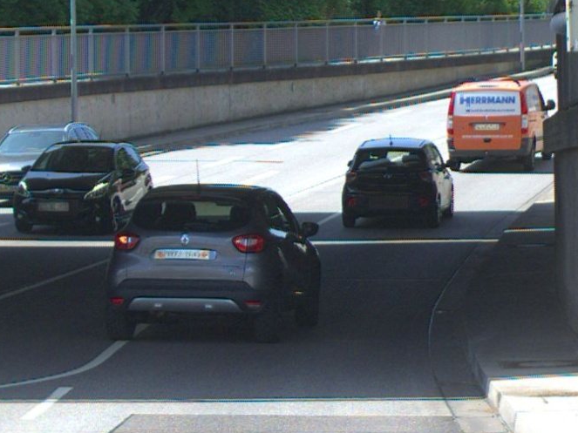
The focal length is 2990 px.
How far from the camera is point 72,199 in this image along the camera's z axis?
49567 millimetres

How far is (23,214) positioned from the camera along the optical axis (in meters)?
53.3

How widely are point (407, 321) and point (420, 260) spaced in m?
10.8

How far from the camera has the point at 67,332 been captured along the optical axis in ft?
101

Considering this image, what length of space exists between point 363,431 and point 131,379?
4.95 meters

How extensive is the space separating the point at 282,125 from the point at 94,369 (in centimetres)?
5380

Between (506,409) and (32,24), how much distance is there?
181 feet

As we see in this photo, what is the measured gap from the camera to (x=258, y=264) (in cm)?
2918

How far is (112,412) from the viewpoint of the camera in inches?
869

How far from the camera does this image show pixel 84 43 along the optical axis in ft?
232

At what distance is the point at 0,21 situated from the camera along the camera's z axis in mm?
75998

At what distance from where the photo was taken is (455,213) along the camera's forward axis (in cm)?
5073

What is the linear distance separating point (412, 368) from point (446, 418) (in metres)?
5.27

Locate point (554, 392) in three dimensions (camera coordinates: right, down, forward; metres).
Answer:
(1.97, 1.30, 22.08)

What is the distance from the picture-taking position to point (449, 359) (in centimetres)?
2790

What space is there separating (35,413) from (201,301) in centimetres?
740

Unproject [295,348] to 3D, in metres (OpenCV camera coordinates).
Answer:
(0.07, 1.27, 28.96)

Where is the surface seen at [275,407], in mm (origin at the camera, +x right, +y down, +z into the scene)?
(-101, 1442, 22718)
